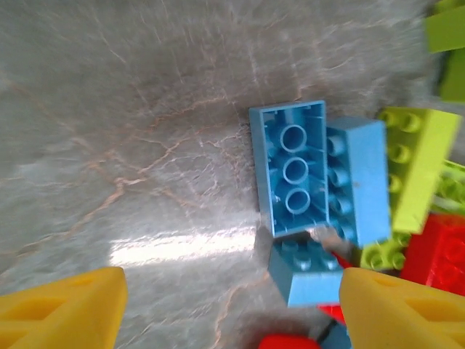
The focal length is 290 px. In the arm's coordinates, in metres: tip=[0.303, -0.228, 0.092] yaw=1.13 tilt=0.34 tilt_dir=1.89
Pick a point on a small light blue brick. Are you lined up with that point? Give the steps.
Small light blue brick: at (308, 273)
Going straight down, the gripper lands at: (202, 211)
Offset right in the image ≈ 0.050 m
Offset up in the image ≈ -0.028 m
Image right, in the arm's axes = (cos(yaw), sin(yaw)) = (cos(1.13), sin(1.13)) = (0.427, 0.904)
Image up, in the arm's axes = (-sin(yaw), cos(yaw)) = (-0.904, 0.427)
Move = offset right × image right + offset up × image up = 0.050 × (0.427, 0.904) + (-0.028) × (-0.904, 0.427) = (0.047, 0.033) m
Goal = tip + move = (0.303, -0.228) + (0.047, 0.033) = (0.350, -0.195) m
Length of the move = √(0.047² + 0.033²) = 0.057 m
Lined up (within 0.02 m)? 0.057 ≥ 0.02, so no
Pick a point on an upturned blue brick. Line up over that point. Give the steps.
Upturned blue brick: at (290, 167)
Going straight down, the gripper lands at: (202, 211)
Offset right in the image ≈ 0.044 m
Offset up in the image ≈ 0.025 m
Image right, in the arm's axes = (cos(yaw), sin(yaw)) = (cos(1.13), sin(1.13)) = (0.427, 0.904)
Image up, in the arm's axes = (-sin(yaw), cos(yaw)) = (-0.904, 0.427)
Move = offset right × image right + offset up × image up = 0.044 × (0.427, 0.904) + 0.025 × (-0.904, 0.427) = (-0.004, 0.050) m
Goal = tip + move = (0.303, -0.228) + (-0.004, 0.050) = (0.299, -0.178) m
Length of the move = √((-0.004)² + 0.050²) = 0.050 m
Lined up to begin with (within 0.02 m)? 0.050 ≥ 0.02, so no
